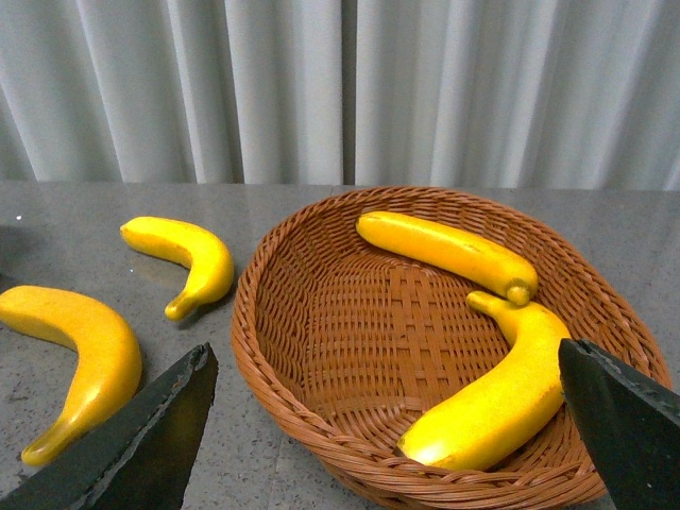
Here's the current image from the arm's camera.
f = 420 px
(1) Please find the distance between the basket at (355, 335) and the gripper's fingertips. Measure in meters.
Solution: The Euclidean distance from the gripper fingertips to the basket at (355, 335) is 0.228 m.
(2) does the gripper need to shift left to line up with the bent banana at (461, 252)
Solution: no
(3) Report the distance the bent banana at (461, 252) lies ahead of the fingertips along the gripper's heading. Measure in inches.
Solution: Only counting the approach direction, the bent banana at (461, 252) is forward of the fingertip plane by 9.8 in.
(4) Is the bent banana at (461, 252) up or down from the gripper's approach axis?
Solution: For pointing at the bent banana at (461, 252), the required vertical shift in the gripper's own frame is down.
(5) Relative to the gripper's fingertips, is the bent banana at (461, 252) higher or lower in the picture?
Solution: In the picture, the bent banana at (461, 252) appears higher than the gripper's fingertips.
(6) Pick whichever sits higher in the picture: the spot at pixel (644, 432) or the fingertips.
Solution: The fingertips are higher in the picture.
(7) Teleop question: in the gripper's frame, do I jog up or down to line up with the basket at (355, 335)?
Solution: For pointing at the basket at (355, 335), the required vertical shift in the gripper's own frame is down.
